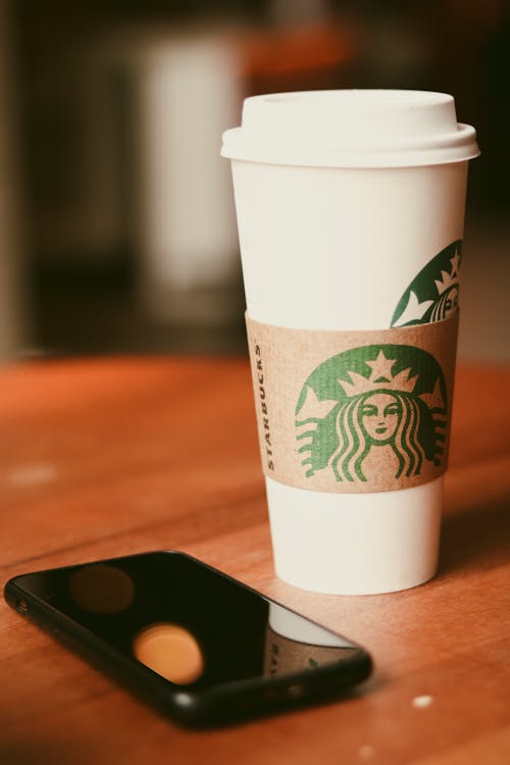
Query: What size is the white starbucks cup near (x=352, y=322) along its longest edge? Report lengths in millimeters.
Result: Best guess, 180 millimeters.
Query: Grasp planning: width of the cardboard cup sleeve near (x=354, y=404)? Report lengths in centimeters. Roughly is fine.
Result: It's about 7 centimeters across.
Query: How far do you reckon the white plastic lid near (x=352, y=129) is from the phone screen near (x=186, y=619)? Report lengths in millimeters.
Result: About 177 millimeters, straight-line.
